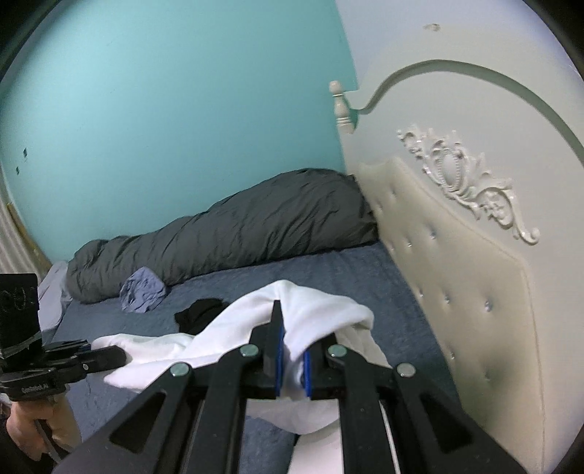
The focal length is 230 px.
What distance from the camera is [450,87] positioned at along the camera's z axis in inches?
8.12

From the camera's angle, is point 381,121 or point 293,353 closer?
point 293,353

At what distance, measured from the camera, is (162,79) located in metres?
0.68

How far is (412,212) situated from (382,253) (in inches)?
10.32

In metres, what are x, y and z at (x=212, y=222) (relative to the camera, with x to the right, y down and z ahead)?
(-0.330, -0.109, 0.884)

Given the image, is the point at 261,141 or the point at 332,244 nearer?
the point at 332,244

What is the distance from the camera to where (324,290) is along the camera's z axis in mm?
700

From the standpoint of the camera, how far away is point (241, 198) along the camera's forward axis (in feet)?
3.09

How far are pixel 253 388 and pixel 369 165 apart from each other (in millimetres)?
762

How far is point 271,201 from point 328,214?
0.763 feet

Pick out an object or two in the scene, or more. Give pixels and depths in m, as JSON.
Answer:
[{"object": "bed", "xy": [329, 270], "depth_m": 0.752}, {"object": "white shirt", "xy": [314, 310], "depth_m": 0.108}, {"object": "black garment", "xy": [199, 314], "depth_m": 0.682}]

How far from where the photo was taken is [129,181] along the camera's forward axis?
3.187 feet

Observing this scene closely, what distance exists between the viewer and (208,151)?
94.0cm

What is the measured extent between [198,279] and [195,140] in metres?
0.65

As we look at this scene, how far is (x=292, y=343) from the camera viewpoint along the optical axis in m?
0.09

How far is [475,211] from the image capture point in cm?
26.2

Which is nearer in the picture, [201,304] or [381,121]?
[381,121]

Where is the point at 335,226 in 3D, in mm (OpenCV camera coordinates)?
(143, -75, 731)
